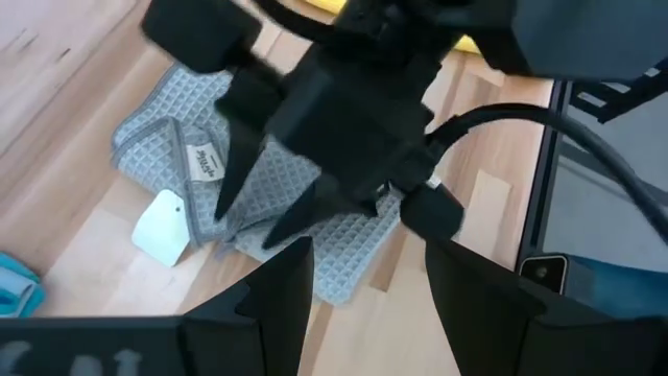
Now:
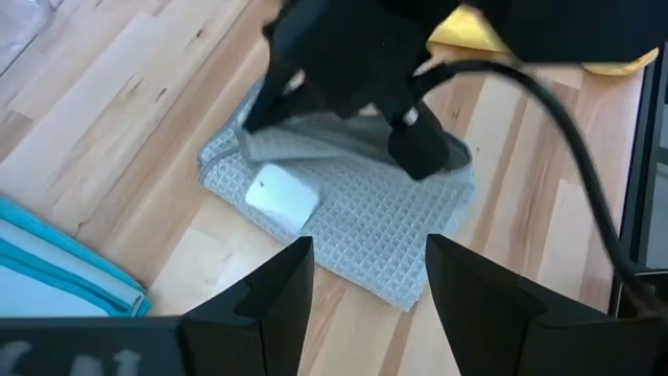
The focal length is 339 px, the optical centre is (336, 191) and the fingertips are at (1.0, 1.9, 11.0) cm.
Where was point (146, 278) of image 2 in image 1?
[41, 264]
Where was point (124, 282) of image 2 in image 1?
[11, 270]
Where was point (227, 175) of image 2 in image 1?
[143, 163]
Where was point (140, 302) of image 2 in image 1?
[30, 292]
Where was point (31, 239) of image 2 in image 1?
out of view
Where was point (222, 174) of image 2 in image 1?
[138, 161]
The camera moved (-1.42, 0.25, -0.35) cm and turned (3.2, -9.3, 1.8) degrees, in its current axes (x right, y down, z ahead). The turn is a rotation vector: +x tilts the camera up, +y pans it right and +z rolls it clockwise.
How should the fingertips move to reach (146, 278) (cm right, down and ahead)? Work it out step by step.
Same point in image 1: (41, 264)
Lens distortion: small, but the shift is too small to rely on once the turn is undone
Depth ≈ 25.3 cm
Right of the camera ≈ -14.4 cm
Down from the camera ≈ 6.6 cm
From the fingertips = (right, down, depth) - fingertips = (-14.4, 6.6, 25.3) - (1.0, 1.9, 11.0) = (-15.4, 4.7, 14.3) cm
Would closing now pinch that exact spot? no
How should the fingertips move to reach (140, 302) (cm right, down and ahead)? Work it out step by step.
Same point in image 1: (30, 292)
Lens distortion: small
Corrected for the turn = (30, 292) rotated by (-3.2, 9.3, -1.8) degrees = (117, 308)
Disparity in x = 117 - 140 = -23 px
Pixels from centre = 117 - 336 = -219 px
Depth = (focal length × move right - pixels from centre × move ahead) / disparity = (339 × (-1.42) - (-219) × (-0.35)) / (-23) = (-481.38 - 76.65) / (-23) = -558.03 / (-23) = 24.3 cm
Right of the camera ≈ -14.3 cm
Down from the camera ≈ 8.0 cm
From the fingertips = (right, down, depth) - fingertips = (-14.3, 8.0, 24.3) - (1.0, 1.9, 11.0) = (-15.3, 6.1, 13.3) cm
Would closing now pinch that exact spot? no
